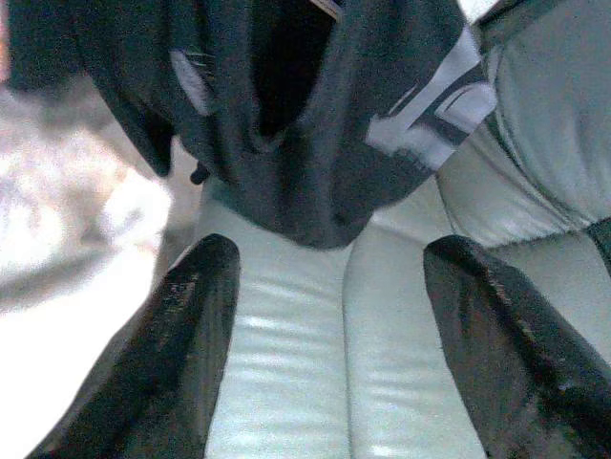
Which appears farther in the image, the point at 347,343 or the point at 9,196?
the point at 9,196

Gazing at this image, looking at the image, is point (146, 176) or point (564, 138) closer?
point (564, 138)

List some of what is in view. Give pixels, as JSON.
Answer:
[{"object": "garment", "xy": [315, 125]}]

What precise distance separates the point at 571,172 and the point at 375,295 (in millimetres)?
471

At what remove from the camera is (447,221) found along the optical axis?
83.8 cm

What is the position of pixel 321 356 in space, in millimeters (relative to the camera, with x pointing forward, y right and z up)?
(509, 20, -171)

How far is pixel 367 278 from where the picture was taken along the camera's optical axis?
62.7 cm

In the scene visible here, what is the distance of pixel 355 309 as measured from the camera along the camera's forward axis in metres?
0.590

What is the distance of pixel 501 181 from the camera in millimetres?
809

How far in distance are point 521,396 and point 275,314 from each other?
1.467ft

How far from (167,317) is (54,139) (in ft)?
3.464

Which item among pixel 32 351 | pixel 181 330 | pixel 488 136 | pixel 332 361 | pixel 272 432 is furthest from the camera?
pixel 488 136

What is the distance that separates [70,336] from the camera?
0.744m

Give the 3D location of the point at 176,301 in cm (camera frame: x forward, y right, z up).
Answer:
(6.7, -2.3, -1.3)

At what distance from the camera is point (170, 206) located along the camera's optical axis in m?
0.975

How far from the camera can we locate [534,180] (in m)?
0.777

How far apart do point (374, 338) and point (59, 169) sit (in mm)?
805

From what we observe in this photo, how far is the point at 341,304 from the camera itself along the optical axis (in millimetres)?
583
